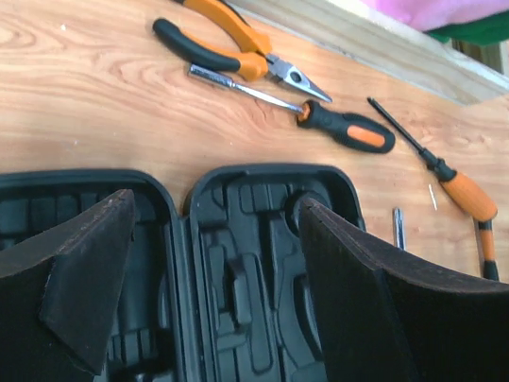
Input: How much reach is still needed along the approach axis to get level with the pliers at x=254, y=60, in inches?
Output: 6
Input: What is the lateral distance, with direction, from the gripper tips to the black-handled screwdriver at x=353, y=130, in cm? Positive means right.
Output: 11
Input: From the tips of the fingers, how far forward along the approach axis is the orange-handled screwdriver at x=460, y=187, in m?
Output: 0.14
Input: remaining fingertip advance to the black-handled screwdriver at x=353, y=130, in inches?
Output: 5
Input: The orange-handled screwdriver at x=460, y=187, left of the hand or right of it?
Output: right
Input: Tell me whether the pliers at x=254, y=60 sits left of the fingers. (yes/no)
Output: no
